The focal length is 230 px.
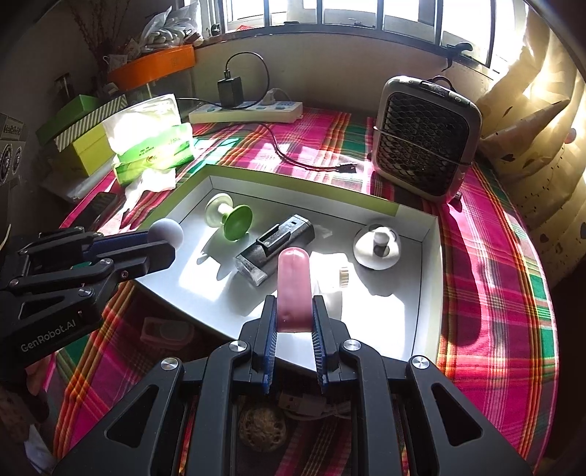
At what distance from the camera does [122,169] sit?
0.818 ft

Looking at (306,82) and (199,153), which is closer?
(199,153)

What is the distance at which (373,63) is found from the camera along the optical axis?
36.1cm

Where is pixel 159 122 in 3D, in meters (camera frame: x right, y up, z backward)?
(-0.205, 0.191, -0.268)

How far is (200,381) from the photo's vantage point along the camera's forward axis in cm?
6.3

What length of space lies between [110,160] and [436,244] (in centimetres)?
61.0

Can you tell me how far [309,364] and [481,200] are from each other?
32.8cm

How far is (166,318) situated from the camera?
5.99 inches

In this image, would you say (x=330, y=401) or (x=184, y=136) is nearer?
(x=330, y=401)

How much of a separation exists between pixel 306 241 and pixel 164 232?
0.11m

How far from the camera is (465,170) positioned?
0.17 metres

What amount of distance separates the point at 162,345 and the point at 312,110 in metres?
0.50

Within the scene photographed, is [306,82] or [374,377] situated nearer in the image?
[374,377]

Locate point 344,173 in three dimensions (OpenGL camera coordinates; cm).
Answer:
(6.5, 8.8, -26.1)

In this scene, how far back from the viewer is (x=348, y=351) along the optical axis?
0.07 meters

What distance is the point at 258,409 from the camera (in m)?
0.10

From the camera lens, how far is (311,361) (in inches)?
5.21

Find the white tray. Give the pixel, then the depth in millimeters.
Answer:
(432, 256), 156 millimeters
